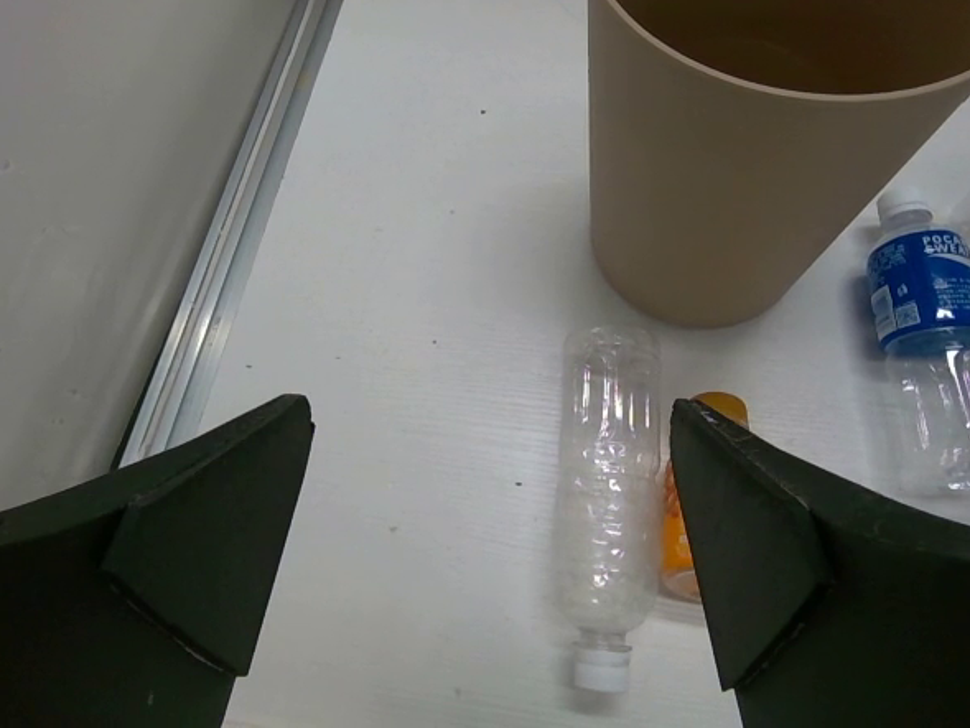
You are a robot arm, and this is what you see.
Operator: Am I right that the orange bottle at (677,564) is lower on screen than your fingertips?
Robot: yes
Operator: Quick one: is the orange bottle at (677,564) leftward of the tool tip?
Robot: no
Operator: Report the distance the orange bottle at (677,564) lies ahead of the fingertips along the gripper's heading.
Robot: 4.8 centimetres
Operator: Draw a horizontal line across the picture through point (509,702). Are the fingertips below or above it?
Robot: above
